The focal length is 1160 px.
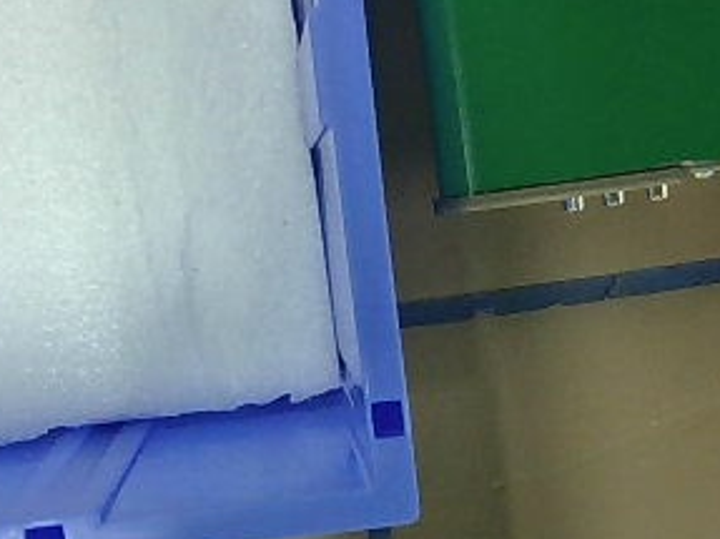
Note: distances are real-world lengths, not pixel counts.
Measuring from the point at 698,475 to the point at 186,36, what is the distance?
0.26 meters

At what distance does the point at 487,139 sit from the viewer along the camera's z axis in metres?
0.37

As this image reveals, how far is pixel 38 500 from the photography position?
33.9 centimetres

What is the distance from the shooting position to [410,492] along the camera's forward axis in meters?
0.31

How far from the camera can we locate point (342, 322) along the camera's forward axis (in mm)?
363

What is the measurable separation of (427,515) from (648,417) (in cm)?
9.7

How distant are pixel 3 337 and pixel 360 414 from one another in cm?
14.3

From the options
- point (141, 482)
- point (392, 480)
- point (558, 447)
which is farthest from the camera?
point (558, 447)

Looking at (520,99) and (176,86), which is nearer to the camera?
(520,99)

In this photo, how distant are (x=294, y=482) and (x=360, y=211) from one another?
8.0 cm

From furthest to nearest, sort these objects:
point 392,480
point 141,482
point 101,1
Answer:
point 101,1 > point 141,482 > point 392,480

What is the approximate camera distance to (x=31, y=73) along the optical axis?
401 millimetres

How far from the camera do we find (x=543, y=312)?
0.46m

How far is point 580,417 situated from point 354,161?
0.19 meters

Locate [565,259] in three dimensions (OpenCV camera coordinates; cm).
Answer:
(8.0, -0.4, 45.4)

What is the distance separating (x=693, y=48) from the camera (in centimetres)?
37.8

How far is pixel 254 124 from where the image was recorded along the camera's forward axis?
40.7cm

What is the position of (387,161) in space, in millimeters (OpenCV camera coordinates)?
(11, -41, 445)

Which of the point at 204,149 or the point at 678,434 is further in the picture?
the point at 678,434

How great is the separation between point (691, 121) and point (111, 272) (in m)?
0.20

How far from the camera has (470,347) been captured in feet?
1.49

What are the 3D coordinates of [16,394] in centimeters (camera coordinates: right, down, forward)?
(-12.0, 4.4, 40.5)

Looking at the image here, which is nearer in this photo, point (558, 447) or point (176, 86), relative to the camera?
point (176, 86)
